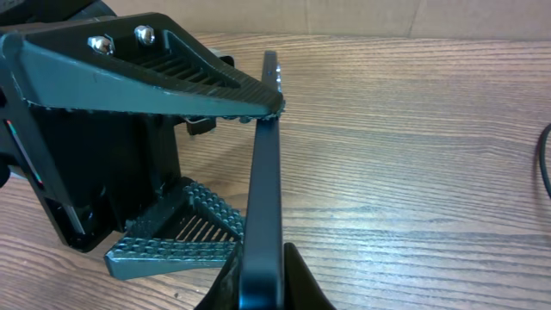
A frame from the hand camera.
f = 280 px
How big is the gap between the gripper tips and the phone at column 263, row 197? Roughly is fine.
3 cm
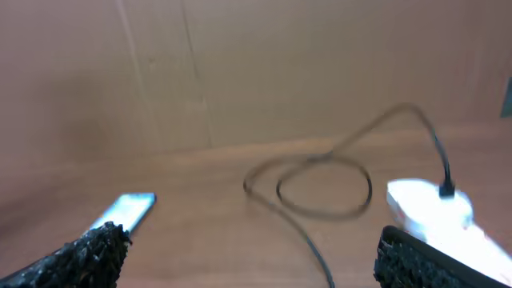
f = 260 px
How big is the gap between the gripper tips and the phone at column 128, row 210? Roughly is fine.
42 cm
